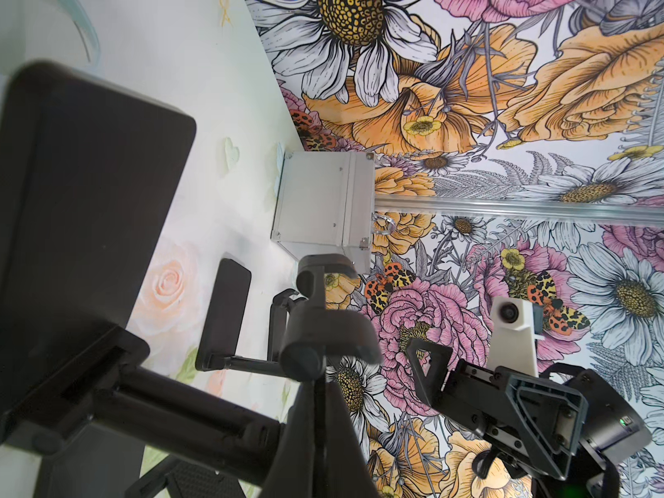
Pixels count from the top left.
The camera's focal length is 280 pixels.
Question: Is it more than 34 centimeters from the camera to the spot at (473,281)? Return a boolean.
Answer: true

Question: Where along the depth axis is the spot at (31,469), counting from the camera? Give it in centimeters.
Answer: Roughly 15.1 centimeters.

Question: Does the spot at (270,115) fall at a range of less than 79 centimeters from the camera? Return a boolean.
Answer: true

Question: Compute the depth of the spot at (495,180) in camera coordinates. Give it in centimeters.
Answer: About 71.3 centimeters from the camera.

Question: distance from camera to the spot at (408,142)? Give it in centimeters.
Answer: Maybe 58.6 centimeters.

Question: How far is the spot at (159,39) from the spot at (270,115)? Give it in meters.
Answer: Looks like 0.220 meters.

